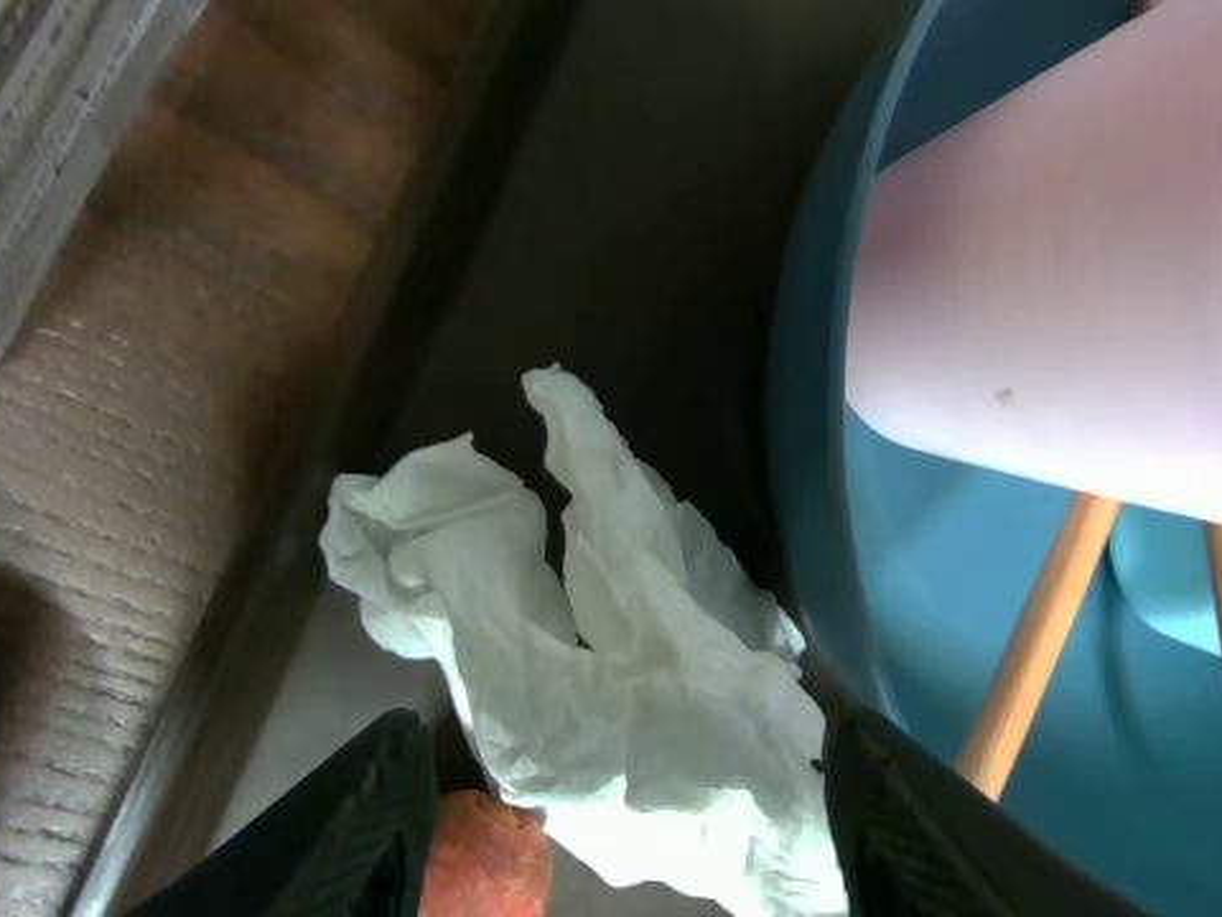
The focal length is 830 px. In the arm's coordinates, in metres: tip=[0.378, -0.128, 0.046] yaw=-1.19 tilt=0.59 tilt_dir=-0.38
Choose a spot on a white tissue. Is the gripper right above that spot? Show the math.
White tissue: pixel (647, 734)
Spot straight below the gripper: (563, 708)
Offset right in the picture ≈ 0.011 m
Offset up in the picture ≈ -0.003 m
Picture right, in the arm's axes = (cos(yaw), sin(yaw)) = (cos(-1.19), sin(-1.19)) = (0.372, -0.928)
Picture up, in the arm's axes = (-sin(yaw), cos(yaw)) = (0.928, 0.372)
Move = offset right × picture right + offset up × picture up = 0.011 × (0.372, -0.928) + (-0.003) × (0.928, 0.372) = (0.001, -0.011) m
Goal = tip + move = (0.378, -0.128) + (0.001, -0.011) = (0.379, -0.139) m
Length of the move = √(0.001² + (-0.011)²) = 0.011 m
Lined up (within 0.02 m)? 0.011 < 0.02, so yes
